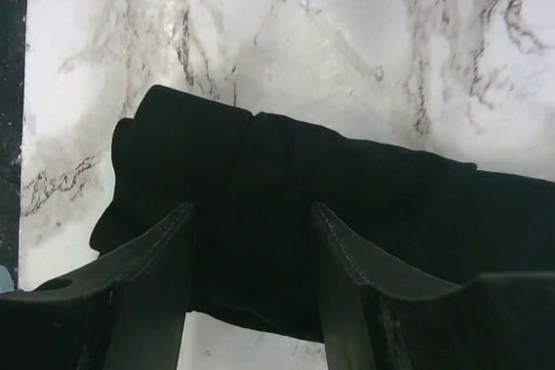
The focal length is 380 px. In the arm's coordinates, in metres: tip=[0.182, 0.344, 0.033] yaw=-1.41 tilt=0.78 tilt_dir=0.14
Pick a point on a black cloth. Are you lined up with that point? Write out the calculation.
Black cloth: at (456, 221)
Going straight down, the gripper lands at: (254, 212)
Gap right in the picture ≈ 0.074 m
Gap up in the picture ≈ -0.002 m
Picture right, in the arm's axes = (cos(yaw), sin(yaw)) = (cos(-1.41), sin(-1.41)) = (0.160, -0.987)
Picture up, in the arm's axes = (-sin(yaw), cos(yaw)) = (0.987, 0.160)
Move = gap right × picture right + gap up × picture up = 0.074 × (0.160, -0.987) + (-0.002) × (0.987, 0.160) = (0.010, -0.073) m
Goal = tip + move = (0.182, 0.344) + (0.010, -0.073) = (0.192, 0.271) m
Distance to move = √(0.010² + (-0.073)²) = 0.074 m
Lined up (within 0.02 m)? 0.074 ≥ 0.02, so no
